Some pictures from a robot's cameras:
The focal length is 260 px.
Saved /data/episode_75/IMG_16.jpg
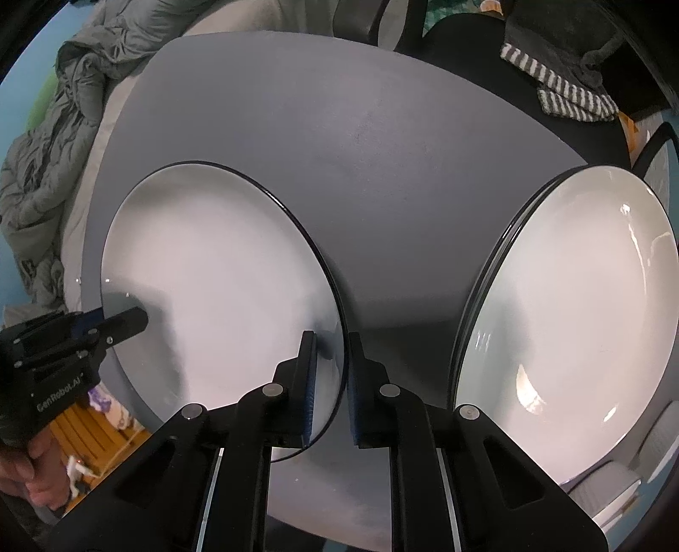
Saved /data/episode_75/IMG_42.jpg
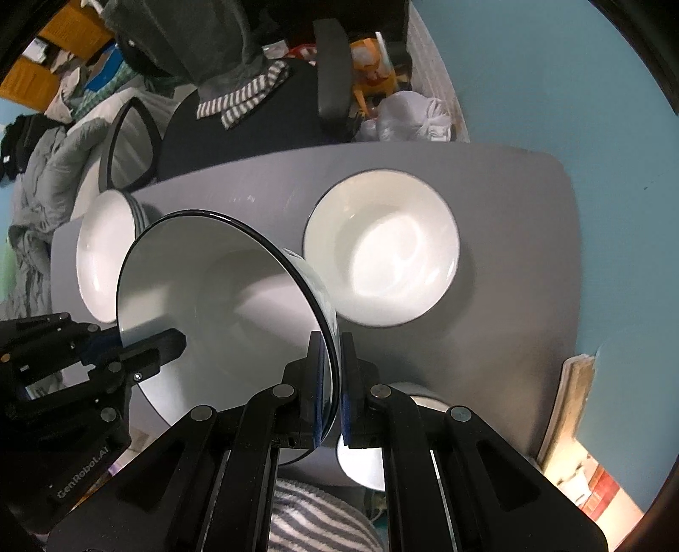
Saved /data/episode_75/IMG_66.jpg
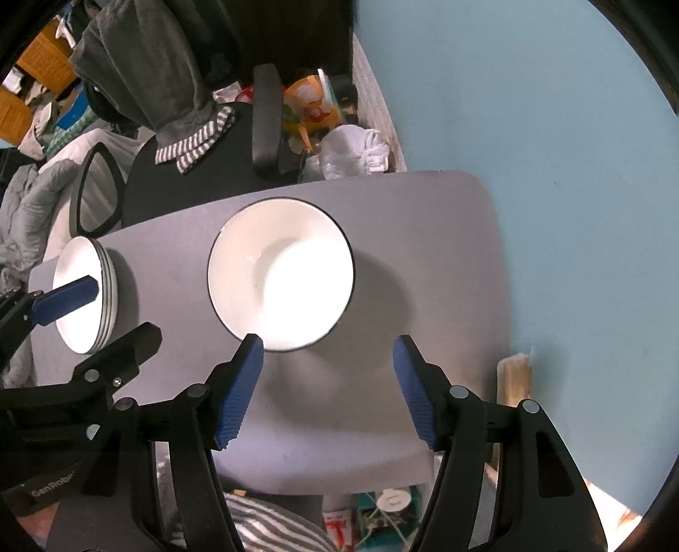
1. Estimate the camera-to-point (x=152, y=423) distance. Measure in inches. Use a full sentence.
The camera is separated from point (x=152, y=423) by 2.4 inches.
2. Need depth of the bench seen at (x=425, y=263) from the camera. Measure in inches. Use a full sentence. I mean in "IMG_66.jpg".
The z-distance from the camera to the bench seen at (x=425, y=263) is 10.5 inches.
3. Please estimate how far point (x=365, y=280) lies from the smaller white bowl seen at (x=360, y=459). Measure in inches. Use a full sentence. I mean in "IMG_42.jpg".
Taking depth into account, point (x=365, y=280) and the smaller white bowl seen at (x=360, y=459) are 6.3 inches apart.
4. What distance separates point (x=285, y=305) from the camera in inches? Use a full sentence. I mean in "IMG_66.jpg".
In camera coordinates, point (x=285, y=305) has a depth of 8.3 inches.
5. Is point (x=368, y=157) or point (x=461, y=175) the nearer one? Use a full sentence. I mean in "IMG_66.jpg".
Of point (x=368, y=157) and point (x=461, y=175), the camera is closer to point (x=461, y=175).
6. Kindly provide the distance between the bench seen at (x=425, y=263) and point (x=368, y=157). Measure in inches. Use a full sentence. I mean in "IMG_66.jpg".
In the real scene, the bench seen at (x=425, y=263) and point (x=368, y=157) are separated by 17.2 inches, point to point.
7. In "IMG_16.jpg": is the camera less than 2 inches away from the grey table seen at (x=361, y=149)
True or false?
False.
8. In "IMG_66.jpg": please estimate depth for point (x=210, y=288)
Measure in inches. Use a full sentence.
Point (x=210, y=288) sits 7.4 inches from the camera.
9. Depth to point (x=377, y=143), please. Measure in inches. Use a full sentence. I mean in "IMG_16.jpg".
From the lens, point (x=377, y=143) is about 4.5 inches away.
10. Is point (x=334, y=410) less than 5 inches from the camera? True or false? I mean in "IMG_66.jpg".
False.
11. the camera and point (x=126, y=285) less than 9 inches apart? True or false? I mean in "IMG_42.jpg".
True.
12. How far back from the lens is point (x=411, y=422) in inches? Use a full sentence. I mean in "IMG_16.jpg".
The depth of point (x=411, y=422) is 2.5 inches.
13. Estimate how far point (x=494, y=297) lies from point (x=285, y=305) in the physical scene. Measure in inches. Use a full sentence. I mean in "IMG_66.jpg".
A string stretched from point (x=285, y=305) to point (x=494, y=297) would measure 9.0 inches.
